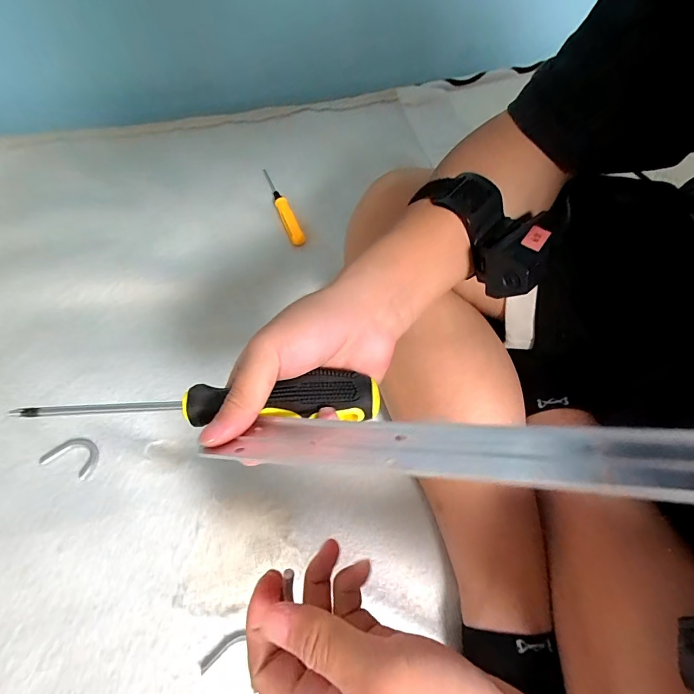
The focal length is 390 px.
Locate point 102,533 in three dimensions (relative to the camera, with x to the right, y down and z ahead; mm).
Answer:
(-201, 154, 316)

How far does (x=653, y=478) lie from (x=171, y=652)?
32.7 cm

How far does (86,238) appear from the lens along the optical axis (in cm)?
46.7

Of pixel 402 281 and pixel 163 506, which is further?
pixel 163 506

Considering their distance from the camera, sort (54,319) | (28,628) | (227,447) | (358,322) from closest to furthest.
1. (227,447)
2. (358,322)
3. (28,628)
4. (54,319)

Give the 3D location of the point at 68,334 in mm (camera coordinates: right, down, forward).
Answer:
(-289, -12, 408)

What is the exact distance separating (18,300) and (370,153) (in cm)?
46.9

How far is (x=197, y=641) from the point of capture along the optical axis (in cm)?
28.1

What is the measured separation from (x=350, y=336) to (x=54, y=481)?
30.3cm

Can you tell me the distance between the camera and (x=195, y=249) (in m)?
0.459

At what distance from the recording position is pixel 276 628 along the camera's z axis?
161mm

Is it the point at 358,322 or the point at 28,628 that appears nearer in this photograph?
the point at 358,322

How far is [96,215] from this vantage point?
48.6 cm

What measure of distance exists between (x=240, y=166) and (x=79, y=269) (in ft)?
0.767

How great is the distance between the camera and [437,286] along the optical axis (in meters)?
0.261

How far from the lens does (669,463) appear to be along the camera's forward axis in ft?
0.428

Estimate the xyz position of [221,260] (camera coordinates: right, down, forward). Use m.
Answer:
(-0.144, -0.098, 0.456)

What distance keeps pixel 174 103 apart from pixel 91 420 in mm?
405

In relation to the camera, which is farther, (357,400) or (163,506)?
(163,506)

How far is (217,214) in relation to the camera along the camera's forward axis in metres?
0.494

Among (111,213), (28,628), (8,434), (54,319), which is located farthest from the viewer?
(111,213)

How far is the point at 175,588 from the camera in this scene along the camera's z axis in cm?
29.9

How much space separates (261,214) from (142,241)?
14.5 centimetres
